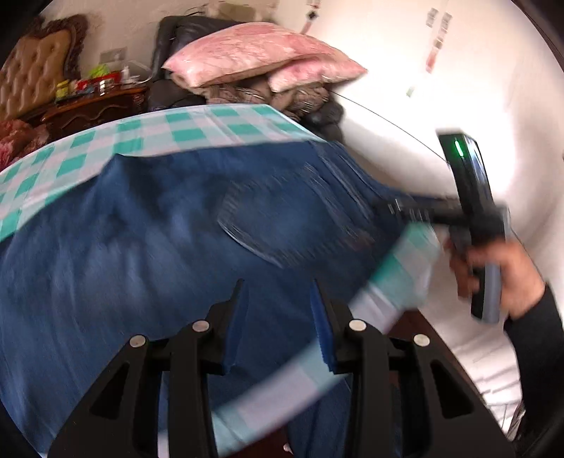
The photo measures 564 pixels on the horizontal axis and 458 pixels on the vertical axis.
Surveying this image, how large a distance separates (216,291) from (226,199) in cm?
10.0

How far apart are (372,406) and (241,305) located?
0.239 ft

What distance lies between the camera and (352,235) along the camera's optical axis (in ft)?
0.701

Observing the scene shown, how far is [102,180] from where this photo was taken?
0.603 feet

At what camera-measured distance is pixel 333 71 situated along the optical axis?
748 mm

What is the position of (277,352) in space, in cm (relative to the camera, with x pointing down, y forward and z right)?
(7.9, 12.8, -0.2)

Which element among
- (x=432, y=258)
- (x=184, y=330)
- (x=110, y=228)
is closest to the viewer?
(x=184, y=330)

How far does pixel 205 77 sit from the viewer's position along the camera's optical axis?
52.8 cm

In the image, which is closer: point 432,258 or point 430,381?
point 430,381

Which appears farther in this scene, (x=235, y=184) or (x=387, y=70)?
(x=387, y=70)

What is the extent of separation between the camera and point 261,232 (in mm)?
196

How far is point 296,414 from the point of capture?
0.355 ft

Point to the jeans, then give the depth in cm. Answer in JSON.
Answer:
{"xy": [158, 247], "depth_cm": 16.1}

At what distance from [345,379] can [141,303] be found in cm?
16.0

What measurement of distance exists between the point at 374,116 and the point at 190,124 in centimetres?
86.7

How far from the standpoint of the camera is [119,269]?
138 millimetres

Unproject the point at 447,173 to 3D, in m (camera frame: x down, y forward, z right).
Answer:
(-0.241, 0.685, 0.692)

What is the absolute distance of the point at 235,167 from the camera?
0.823 ft
